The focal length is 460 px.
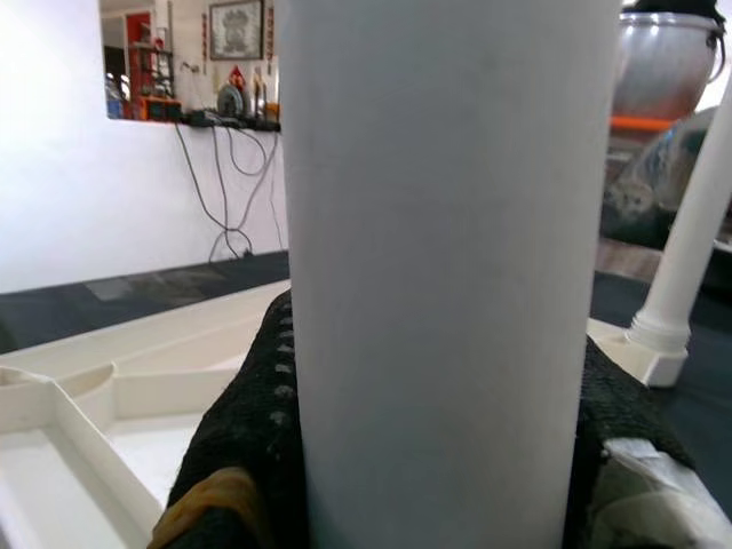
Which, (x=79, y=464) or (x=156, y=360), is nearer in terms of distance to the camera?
(x=79, y=464)

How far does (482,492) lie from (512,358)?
16 millimetres

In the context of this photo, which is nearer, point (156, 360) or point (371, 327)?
point (371, 327)

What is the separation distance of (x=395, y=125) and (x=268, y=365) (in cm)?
3.9

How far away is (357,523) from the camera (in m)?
0.057

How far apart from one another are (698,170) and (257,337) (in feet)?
1.752

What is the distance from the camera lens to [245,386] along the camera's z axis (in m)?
0.066

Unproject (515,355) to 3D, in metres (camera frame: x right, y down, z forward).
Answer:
(0.017, 0.010, 0.053)

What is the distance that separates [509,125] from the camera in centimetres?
5.1

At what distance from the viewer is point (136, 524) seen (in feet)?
0.721

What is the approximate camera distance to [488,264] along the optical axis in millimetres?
52

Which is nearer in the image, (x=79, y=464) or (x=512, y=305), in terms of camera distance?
(x=512, y=305)

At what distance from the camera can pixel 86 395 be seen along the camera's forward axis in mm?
290

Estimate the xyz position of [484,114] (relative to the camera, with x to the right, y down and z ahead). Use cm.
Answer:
(1.3, -1.7, 5.1)

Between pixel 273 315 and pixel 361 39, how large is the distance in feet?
0.156

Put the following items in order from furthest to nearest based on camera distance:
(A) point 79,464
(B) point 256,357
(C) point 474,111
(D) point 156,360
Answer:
(D) point 156,360 → (A) point 79,464 → (B) point 256,357 → (C) point 474,111

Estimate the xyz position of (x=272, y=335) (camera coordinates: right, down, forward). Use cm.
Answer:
(-1.5, 1.0, 7.4)

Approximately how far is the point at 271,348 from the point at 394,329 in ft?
0.086

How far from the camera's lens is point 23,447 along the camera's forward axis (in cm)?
25.8

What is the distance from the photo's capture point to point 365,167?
52mm

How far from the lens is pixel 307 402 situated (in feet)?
0.194

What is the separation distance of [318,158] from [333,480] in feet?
0.130

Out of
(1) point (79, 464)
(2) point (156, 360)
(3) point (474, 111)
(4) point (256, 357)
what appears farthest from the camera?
(2) point (156, 360)
